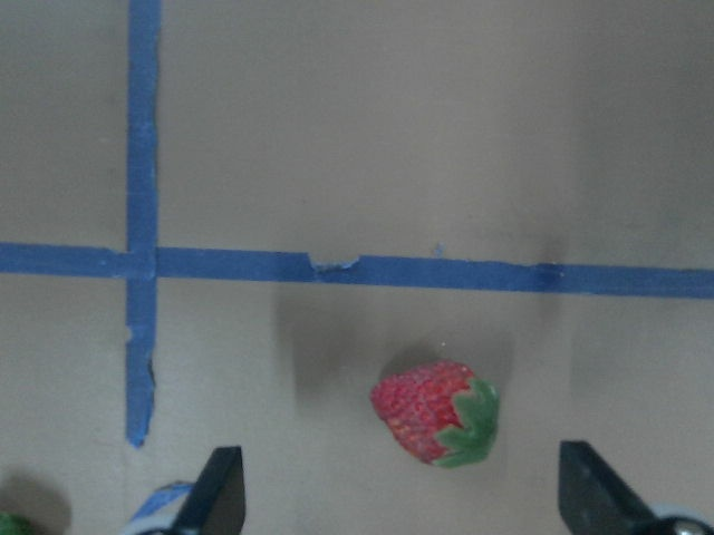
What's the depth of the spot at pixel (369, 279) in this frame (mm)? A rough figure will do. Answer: Roughly 170 millimetres.
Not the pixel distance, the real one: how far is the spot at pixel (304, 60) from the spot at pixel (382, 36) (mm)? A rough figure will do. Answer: Roughly 25 millimetres.
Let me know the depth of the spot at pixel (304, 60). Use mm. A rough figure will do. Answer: Roughly 160 millimetres.
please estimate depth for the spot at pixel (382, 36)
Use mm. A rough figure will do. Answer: Roughly 160 millimetres.
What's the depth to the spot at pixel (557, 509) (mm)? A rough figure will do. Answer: Roughly 184 millimetres.
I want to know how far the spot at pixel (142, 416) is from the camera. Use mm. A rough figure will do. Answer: Roughly 175 millimetres.
